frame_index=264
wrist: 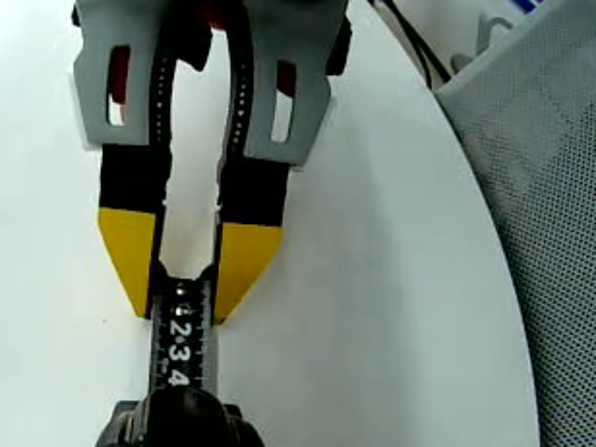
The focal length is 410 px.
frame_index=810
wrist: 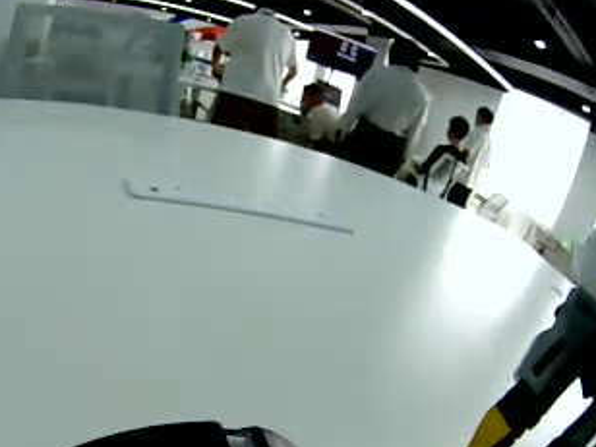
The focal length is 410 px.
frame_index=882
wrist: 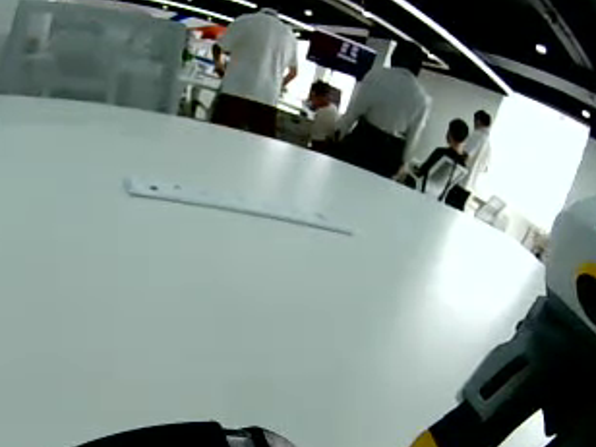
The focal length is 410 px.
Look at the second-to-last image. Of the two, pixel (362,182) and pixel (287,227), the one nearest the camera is pixel (287,227).
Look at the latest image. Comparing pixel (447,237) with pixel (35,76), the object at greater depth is pixel (35,76).
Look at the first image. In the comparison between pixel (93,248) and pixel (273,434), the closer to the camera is pixel (273,434).
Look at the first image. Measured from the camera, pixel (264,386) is six inches away.
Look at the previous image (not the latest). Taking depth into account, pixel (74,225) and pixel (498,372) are fifteen inches apart.
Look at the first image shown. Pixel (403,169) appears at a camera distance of ten inches.
